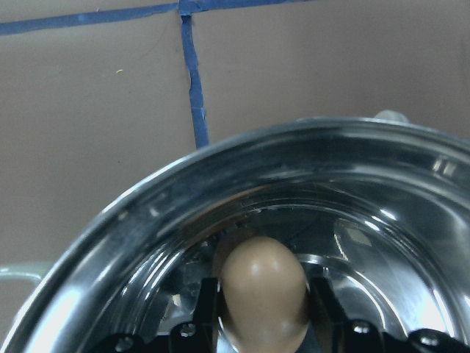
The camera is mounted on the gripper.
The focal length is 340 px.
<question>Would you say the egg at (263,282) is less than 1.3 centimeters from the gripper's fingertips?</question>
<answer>No</answer>
